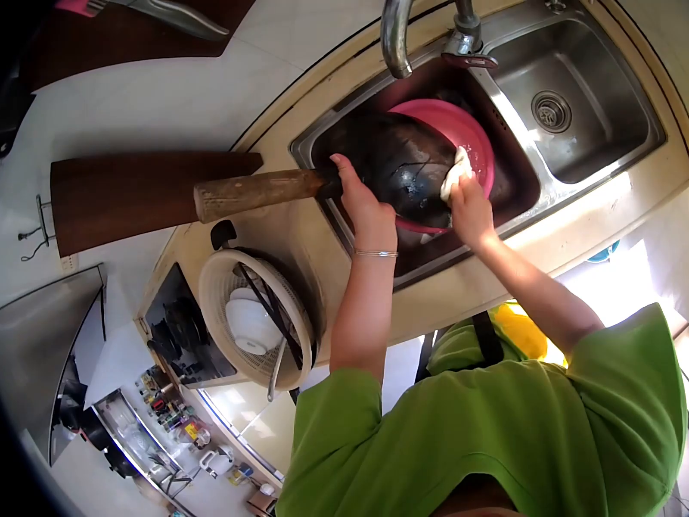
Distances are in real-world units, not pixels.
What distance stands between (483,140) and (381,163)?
0.858ft

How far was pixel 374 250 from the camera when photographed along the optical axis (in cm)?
33.1

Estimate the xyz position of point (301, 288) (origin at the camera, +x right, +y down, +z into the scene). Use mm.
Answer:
(-92, 62, 554)

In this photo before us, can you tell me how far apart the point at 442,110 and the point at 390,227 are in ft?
1.073

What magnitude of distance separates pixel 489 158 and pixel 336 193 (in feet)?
1.124

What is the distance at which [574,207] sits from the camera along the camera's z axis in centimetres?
30.7

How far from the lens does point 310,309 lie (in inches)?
22.13

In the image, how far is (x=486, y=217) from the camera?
12.56 inches

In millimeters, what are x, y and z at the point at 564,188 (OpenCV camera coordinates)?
(375, -120, 328)

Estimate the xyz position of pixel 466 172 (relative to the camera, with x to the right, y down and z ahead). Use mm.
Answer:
(188, -135, 367)

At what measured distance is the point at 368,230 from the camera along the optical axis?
328 millimetres

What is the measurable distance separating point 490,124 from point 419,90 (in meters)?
0.176

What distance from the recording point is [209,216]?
0.748ft

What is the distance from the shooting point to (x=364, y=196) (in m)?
0.327

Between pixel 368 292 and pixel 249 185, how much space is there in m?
0.191

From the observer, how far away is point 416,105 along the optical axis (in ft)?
1.559

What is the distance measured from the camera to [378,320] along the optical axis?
33.6 centimetres
